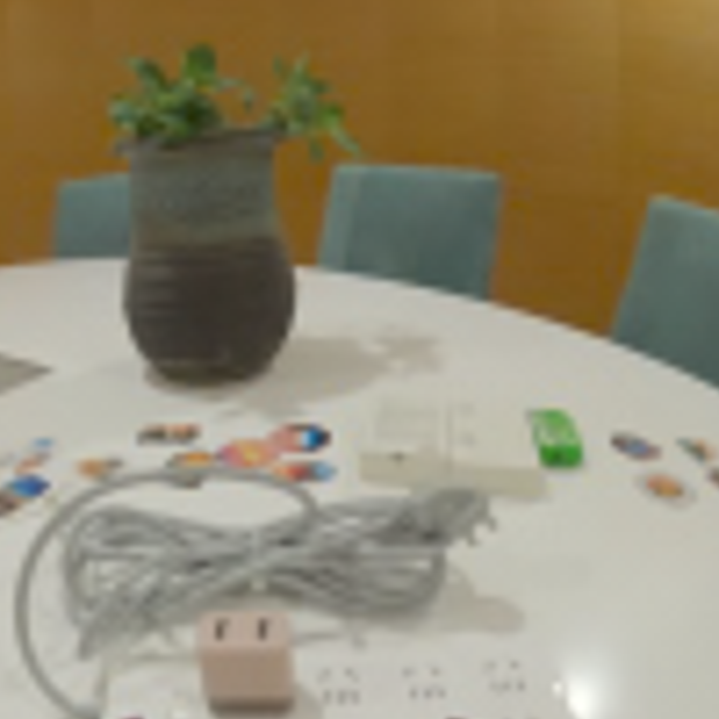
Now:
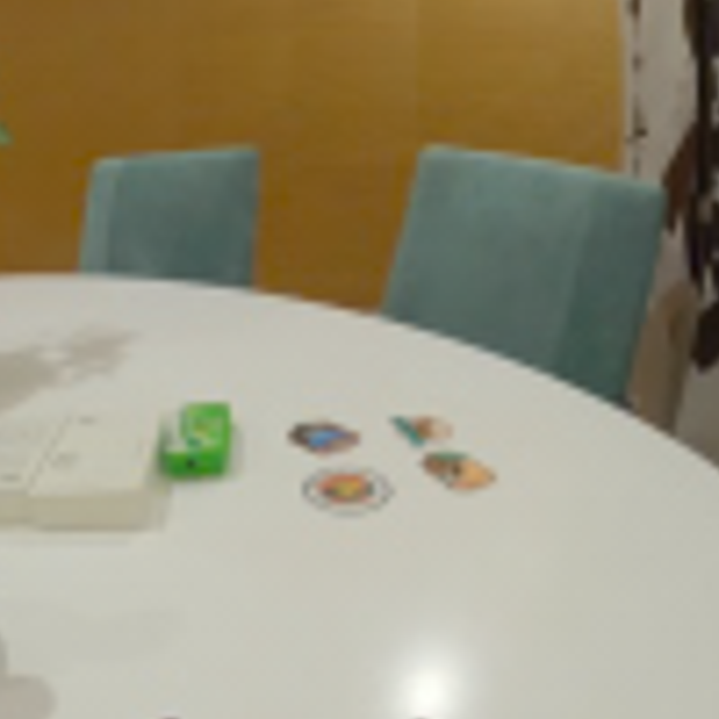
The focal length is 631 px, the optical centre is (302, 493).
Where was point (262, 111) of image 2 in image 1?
[470, 130]
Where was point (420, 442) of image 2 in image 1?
[702, 459]
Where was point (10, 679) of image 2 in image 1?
[480, 599]
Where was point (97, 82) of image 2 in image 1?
hidden
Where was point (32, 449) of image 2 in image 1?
[432, 427]
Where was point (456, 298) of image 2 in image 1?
[677, 337]
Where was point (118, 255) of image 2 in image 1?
[358, 256]
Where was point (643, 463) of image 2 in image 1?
out of view
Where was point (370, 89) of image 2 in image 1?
[574, 121]
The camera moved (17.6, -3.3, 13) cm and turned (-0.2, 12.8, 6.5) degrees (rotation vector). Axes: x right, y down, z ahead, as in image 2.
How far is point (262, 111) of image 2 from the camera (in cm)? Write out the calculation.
In image 1: (470, 130)
Lens distortion: too large to triangulate
Depth ≈ 220.1 cm
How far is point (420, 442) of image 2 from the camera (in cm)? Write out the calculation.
In image 1: (702, 459)
Lens distortion: too large to triangulate
Depth ≈ 48.4 cm
